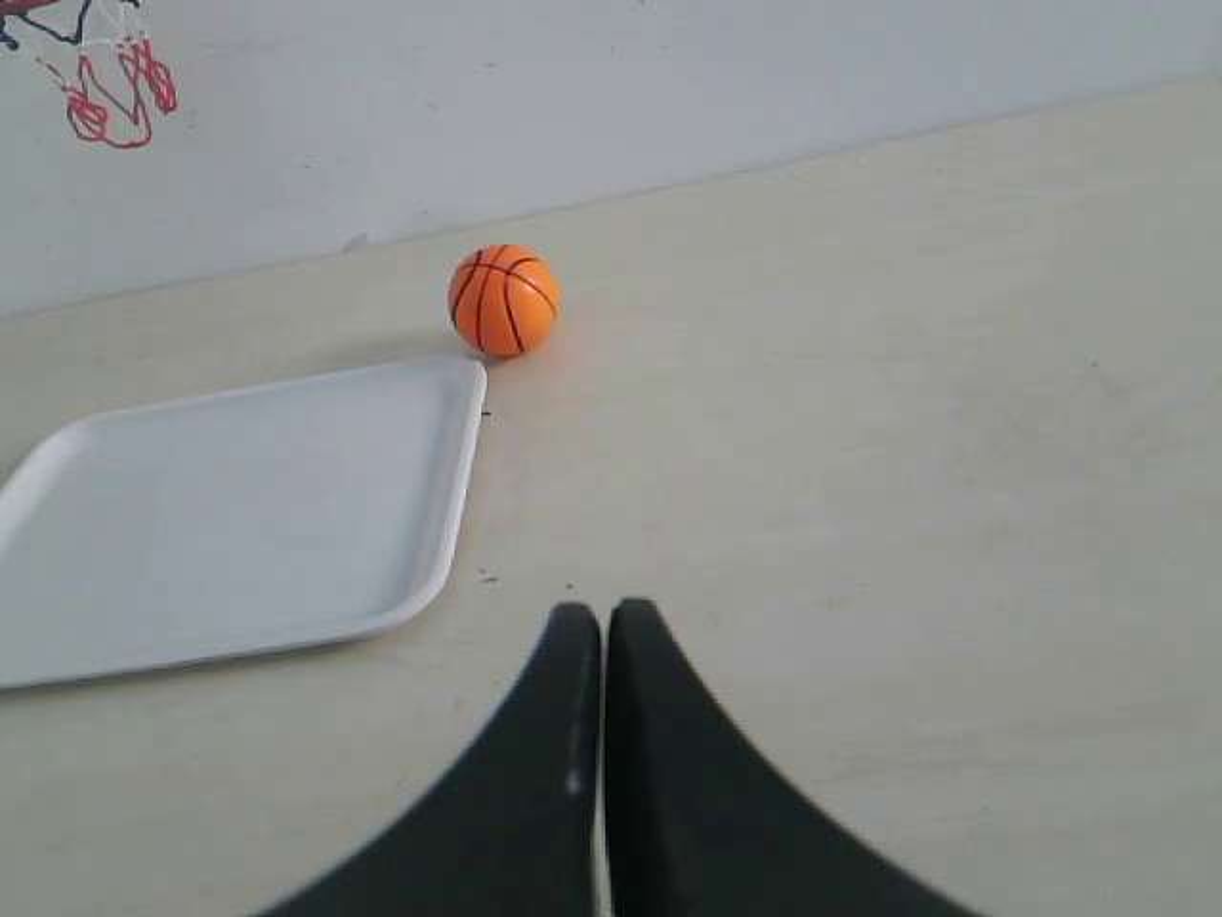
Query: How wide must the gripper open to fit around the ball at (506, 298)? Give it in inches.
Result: About 2.3 in, judging by the image.
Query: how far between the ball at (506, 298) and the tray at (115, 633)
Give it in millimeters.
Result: It's about 239 mm.
